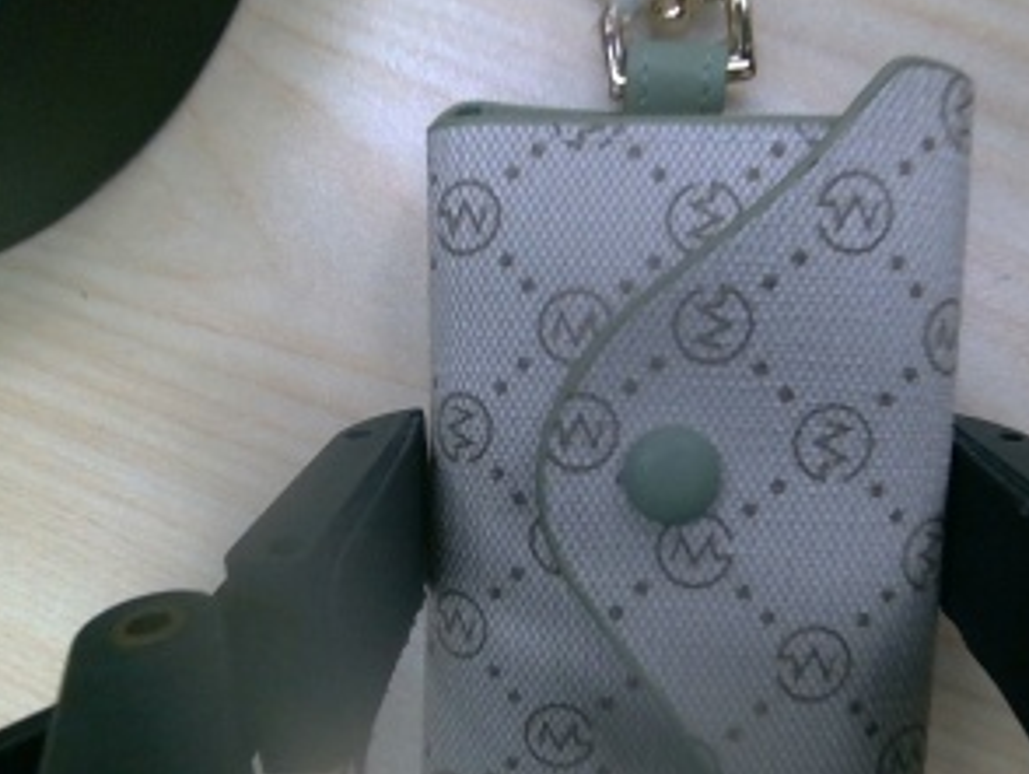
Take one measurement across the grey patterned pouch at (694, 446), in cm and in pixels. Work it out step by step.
True size ~ 5.8 cm
Opposite edges: (439, 443), (946, 449)
Apparent size = sqrt((946 - 439)**2 + (449 - 443)**2) = 507 px
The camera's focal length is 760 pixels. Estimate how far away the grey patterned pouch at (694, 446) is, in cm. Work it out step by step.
Distance = focal length * true size / apparent size = 760 * 5.8 / 507 = 8.7 cm
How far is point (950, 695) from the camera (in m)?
0.110
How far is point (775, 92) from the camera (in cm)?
10.3
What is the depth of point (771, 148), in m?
0.082
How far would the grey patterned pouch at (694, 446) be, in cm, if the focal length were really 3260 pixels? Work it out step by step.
Distance = focal length * true size / apparent size = 3260 * 5.8 / 507 = 37.3 cm
